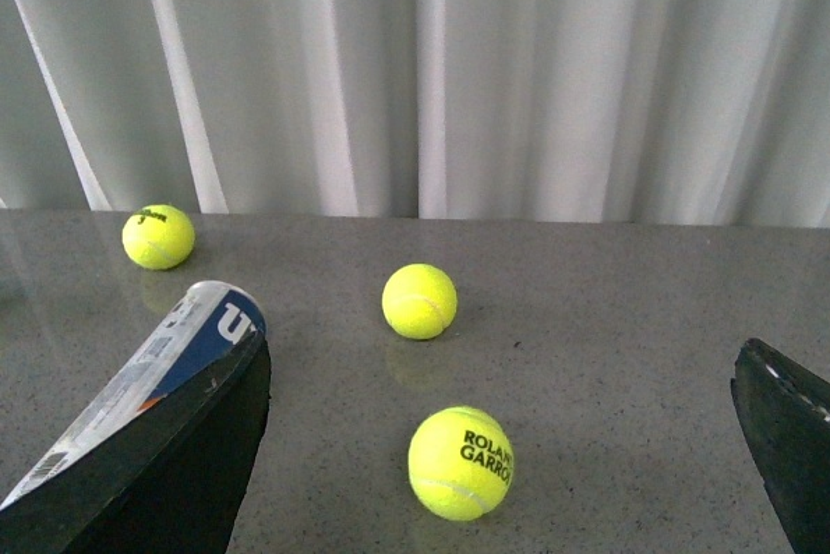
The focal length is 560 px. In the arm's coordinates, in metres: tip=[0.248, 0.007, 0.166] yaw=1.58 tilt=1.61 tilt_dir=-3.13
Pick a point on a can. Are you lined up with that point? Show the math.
Can: at (215, 316)
Going straight down, the gripper lands: below the picture
Gap right in the picture: about -0.189 m
Gap up in the picture: about 0.258 m
Picture right, in the arm's axes = (cos(yaw), sin(yaw)) = (cos(1.58), sin(1.58)) = (-0.009, 1.000)
Picture up, in the arm's axes = (-sin(yaw), cos(yaw)) = (-1.000, -0.009)
Move = gap right * picture right + gap up * picture up = -0.189 * (-0.009, 1.000) + 0.258 * (-1.000, -0.009) = (-0.256, -0.191) m
Goal = tip + move = (0.248, 0.007) + (-0.256, -0.191) = (-0.008, -0.184) m
Distance to move = sqrt((-0.256)^2 + (-0.191)^2) = 0.319 m
Lined up (within 0.02 m)? 0.319 >= 0.02, so no
